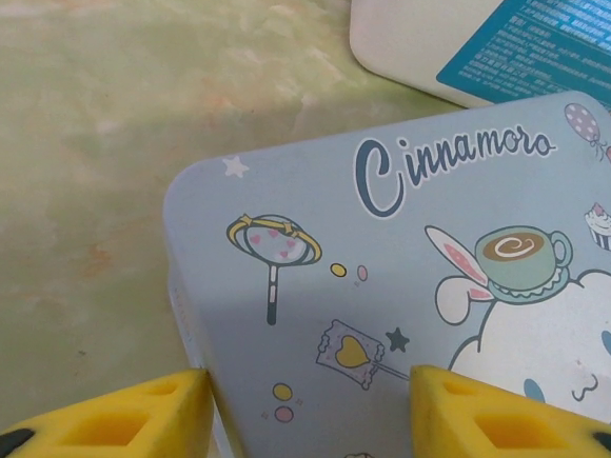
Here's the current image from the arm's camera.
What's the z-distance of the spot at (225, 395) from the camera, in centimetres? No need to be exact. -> Its depth is about 8 cm.
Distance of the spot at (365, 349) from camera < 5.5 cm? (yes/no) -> no
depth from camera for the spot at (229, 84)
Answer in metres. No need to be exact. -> Roughly 0.20 m from the viewpoint.
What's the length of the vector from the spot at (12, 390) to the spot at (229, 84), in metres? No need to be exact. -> approx 0.15 m
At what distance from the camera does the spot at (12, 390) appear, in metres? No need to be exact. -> That's 0.13 m.
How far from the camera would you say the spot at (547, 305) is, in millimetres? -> Approximately 114 mm.
